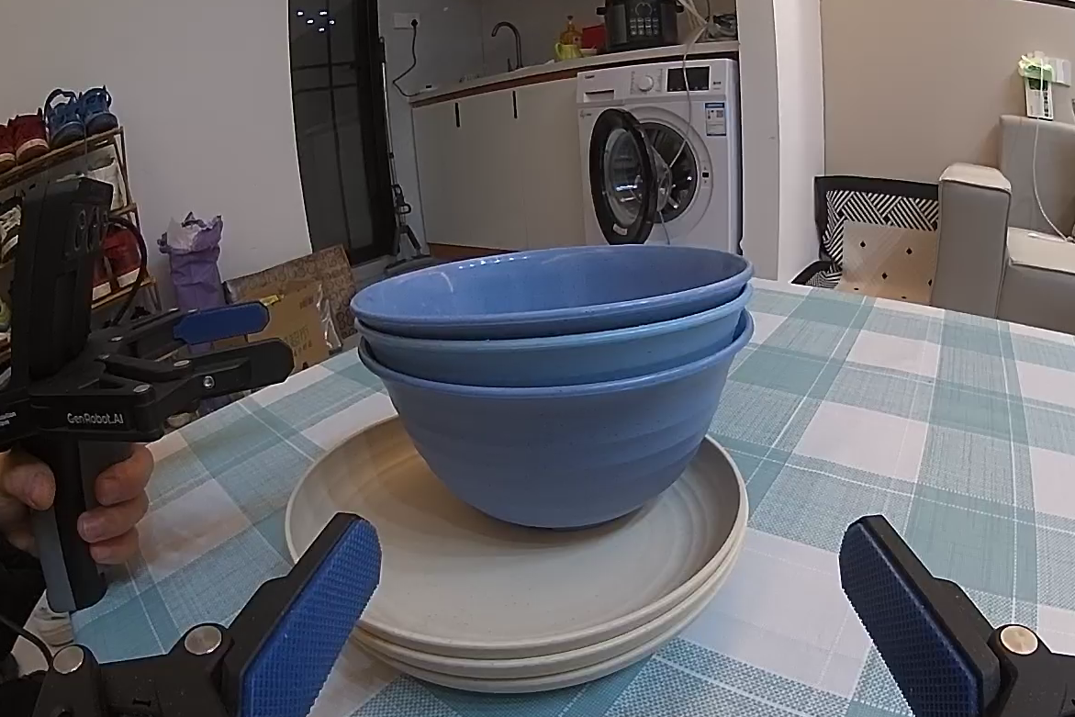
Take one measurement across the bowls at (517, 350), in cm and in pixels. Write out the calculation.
True span ≈ 12.2 cm
Edges: (381, 364), (736, 329)
Span in the image = √((736 - 381)² + (364 - 329)²) = 357 px
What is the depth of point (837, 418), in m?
0.342
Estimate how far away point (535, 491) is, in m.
0.193
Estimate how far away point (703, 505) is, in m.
0.241
